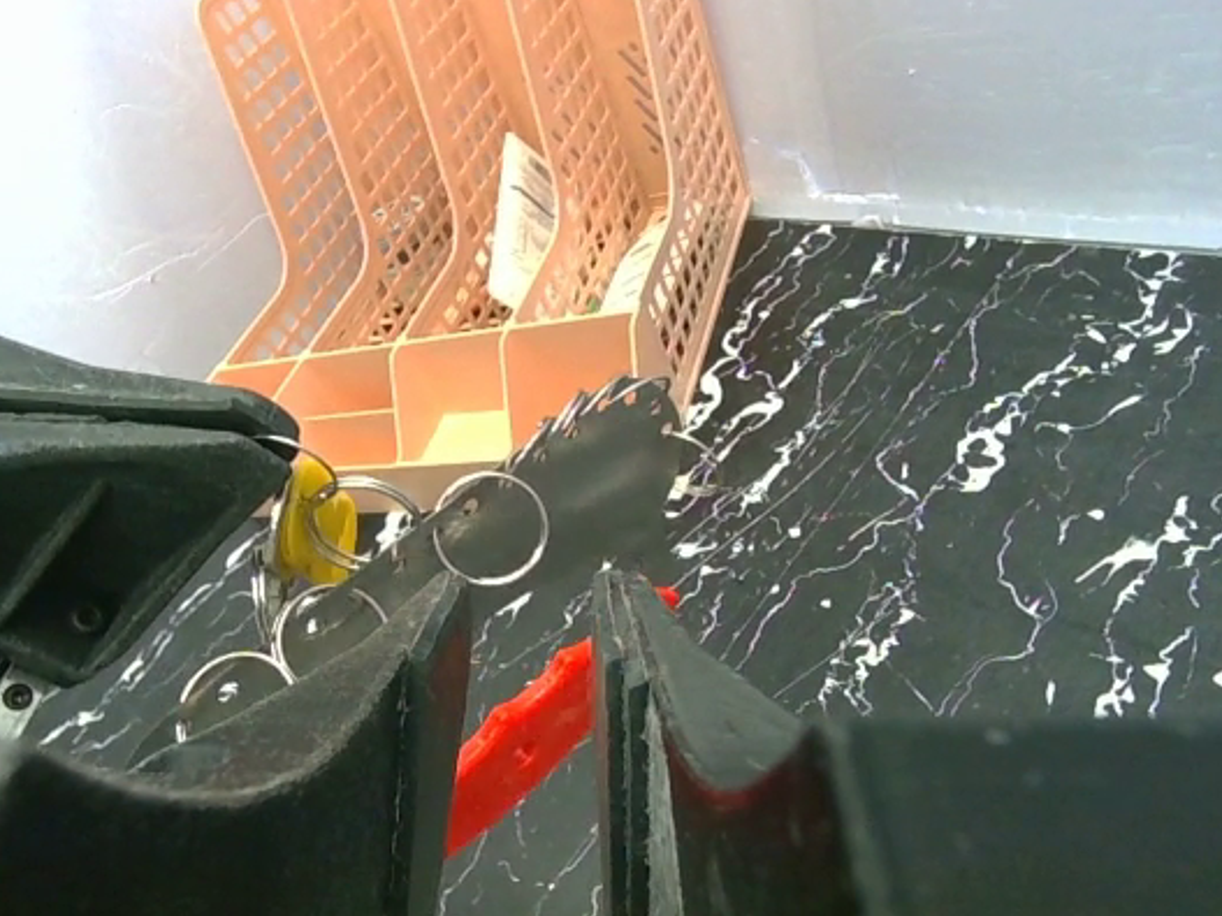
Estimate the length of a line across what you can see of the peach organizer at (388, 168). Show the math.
Real span: about 35.8 cm
Edge pixels: (273, 216), (748, 198)
Apparent span = sqrt((748 - 273)^2 + (216 - 198)^2) = 475 px
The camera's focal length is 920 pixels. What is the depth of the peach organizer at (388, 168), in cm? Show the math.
Depth = focal length * real span / apparent span = 920 * 35.8 / 475 = 69.3 cm
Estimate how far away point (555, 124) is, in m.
0.60
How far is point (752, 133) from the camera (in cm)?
67.1
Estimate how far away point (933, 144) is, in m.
0.59
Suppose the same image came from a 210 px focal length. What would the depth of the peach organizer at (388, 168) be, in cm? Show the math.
Depth = focal length * real span / apparent span = 210 * 35.8 / 475 = 15.8 cm
